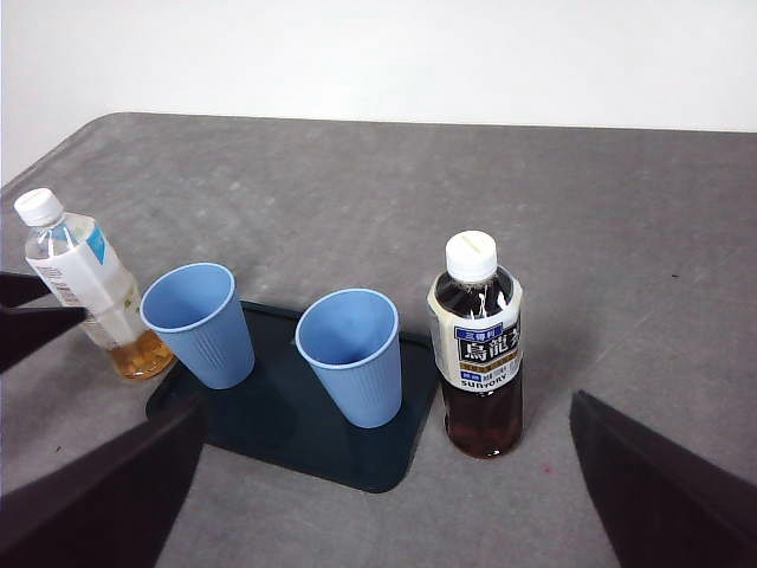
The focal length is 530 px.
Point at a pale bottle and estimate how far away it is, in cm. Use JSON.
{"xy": [89, 290], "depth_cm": 46.7}
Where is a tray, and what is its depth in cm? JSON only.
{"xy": [297, 432], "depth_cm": 48.2}
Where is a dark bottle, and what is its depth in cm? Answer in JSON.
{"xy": [476, 343], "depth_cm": 33.8}
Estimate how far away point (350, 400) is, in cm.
43.5
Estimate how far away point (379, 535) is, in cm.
41.2
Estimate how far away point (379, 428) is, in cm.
47.2
